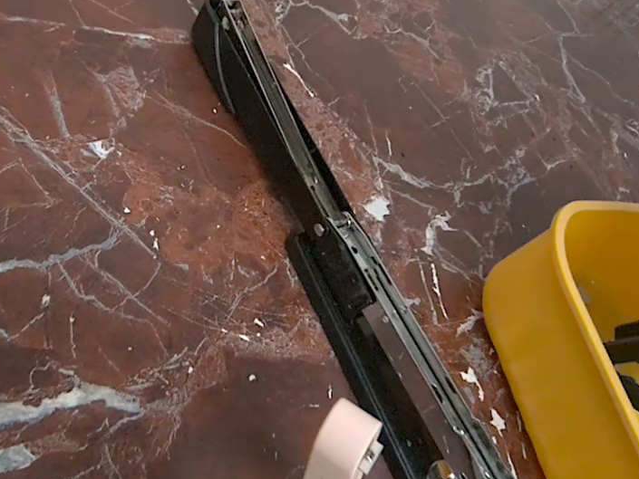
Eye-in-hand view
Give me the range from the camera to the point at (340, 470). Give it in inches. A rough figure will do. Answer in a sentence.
The estimated depth of the point at (340, 470) from the camera is 9 in.

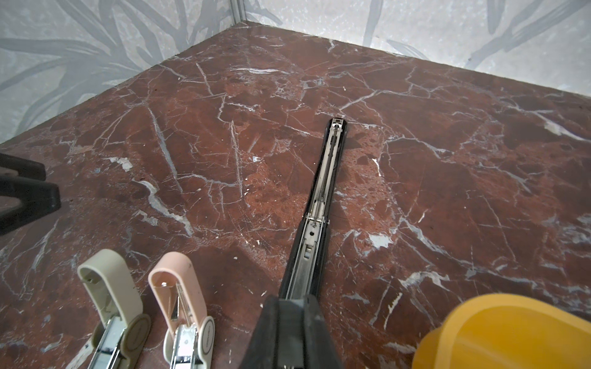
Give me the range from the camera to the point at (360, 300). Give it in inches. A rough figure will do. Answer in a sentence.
The estimated depth of the point at (360, 300) from the camera is 7 in.

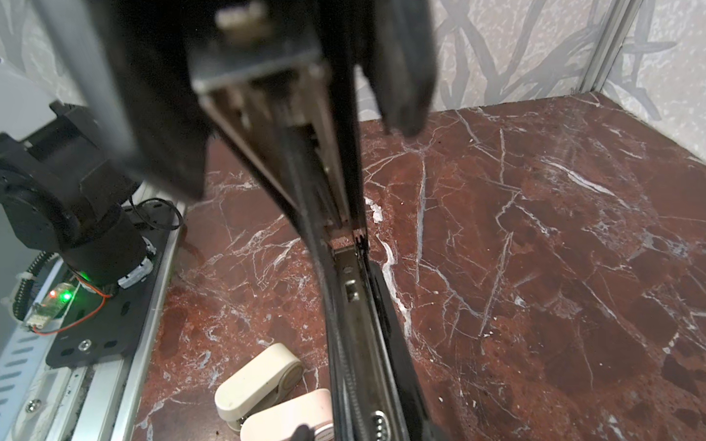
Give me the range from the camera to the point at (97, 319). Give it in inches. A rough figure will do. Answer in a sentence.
The estimated depth of the point at (97, 319) from the camera is 12 in.

